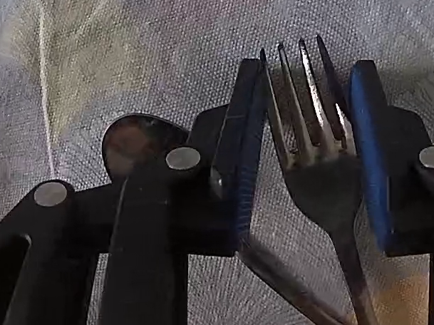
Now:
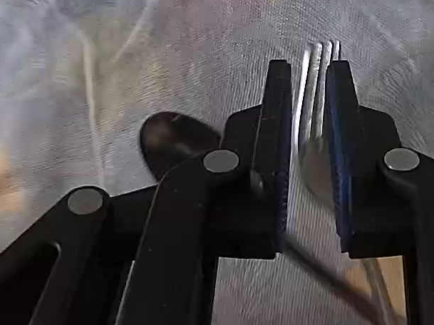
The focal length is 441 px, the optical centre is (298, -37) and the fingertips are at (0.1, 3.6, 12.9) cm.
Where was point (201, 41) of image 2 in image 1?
[188, 22]
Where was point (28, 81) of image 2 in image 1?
out of view
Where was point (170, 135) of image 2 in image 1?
[148, 144]
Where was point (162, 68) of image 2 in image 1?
[136, 53]
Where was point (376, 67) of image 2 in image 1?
[407, 75]
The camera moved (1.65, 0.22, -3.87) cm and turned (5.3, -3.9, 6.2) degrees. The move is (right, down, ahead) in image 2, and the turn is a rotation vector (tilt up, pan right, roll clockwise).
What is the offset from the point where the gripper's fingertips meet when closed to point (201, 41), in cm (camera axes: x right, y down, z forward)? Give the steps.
In image 1: (188, 22)
Lens distortion: small
Corrected for the turn = (188, 22) rotated by (-5.3, 3.9, -6.2) degrees = (227, 73)
Parallax in y = 73 - 41 = 32 px
Pixels from centre = 73 - (-37) = 110 px
Depth = (focal length * move down - pixels from centre * move ahead) / parallax = (441 * 0.22 - 110 * (-3.87)) / 32 = (97.02 - (-425.7)) / 32 = 522.72 / 32 = 16.3 cm
Right of the camera: about -3.7 cm
Down from the camera: about 3.0 cm
Offset = (right, down, depth) - fingertips = (-3.7, 3.0, 16.3) - (0.1, 3.6, 12.9) = (-3.8, -0.6, 3.4) cm
Would closing now pinch that exact spot? no
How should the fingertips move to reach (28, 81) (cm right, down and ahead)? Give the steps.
In image 1: out of view, so can't triangulate
Depth by eye: about 16.7 cm
Right of the camera: about -12.3 cm
Down from the camera: about 5.4 cm
Offset = (right, down, depth) - fingertips = (-12.3, 5.4, 16.7) - (0.1, 3.6, 12.9) = (-12.4, 1.8, 3.8) cm
Would closing now pinch that exact spot? no
